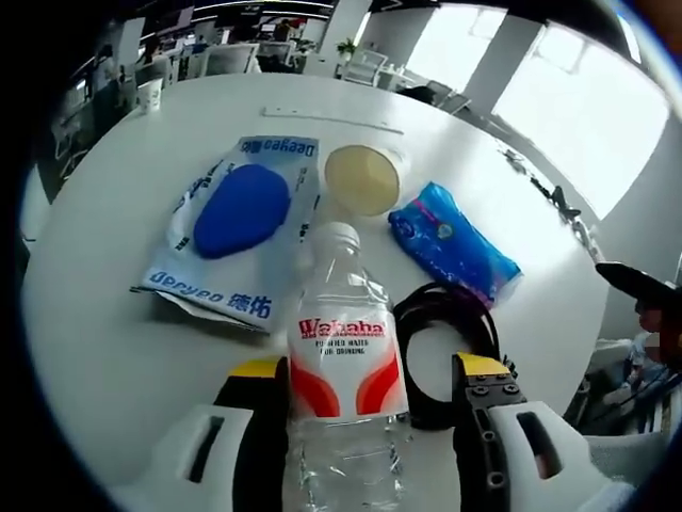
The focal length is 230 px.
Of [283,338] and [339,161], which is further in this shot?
[339,161]

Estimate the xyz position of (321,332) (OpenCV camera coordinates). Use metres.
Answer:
(-0.017, 0.028, 0.087)

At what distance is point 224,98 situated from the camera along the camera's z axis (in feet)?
1.12

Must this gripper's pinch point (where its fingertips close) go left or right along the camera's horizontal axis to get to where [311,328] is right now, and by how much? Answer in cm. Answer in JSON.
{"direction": "left", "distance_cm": 1.8}

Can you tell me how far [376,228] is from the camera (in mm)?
215

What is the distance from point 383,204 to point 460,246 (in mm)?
88

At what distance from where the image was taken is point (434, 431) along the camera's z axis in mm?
118

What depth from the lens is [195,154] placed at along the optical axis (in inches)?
8.08

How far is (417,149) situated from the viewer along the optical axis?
38.6 cm

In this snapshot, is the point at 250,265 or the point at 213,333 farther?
the point at 250,265

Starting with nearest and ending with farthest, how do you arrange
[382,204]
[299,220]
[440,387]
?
[440,387] < [299,220] < [382,204]

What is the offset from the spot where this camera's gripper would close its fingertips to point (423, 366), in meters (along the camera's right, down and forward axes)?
(0.046, 0.023, 0.021)

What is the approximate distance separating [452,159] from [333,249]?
1.387 ft

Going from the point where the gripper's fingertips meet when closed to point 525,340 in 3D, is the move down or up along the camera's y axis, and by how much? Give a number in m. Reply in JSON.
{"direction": "down", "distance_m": 0.035}

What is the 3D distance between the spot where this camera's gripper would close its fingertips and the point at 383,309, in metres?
0.04

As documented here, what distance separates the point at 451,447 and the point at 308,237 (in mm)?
193

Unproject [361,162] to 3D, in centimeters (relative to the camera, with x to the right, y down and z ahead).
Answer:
(0.0, -8.8, 18.4)

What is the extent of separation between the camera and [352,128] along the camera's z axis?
14.09 inches

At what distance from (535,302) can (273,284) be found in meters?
0.31

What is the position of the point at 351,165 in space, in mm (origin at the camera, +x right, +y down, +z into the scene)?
(-10, -88, 190)

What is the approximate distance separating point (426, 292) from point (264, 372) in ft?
0.42

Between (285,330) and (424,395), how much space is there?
10.0 cm

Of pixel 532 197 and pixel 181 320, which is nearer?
pixel 181 320

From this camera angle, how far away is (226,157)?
0.647 ft

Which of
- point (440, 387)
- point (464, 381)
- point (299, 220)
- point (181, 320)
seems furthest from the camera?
point (299, 220)

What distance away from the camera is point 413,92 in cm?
188.5

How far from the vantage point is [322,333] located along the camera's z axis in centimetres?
8.7
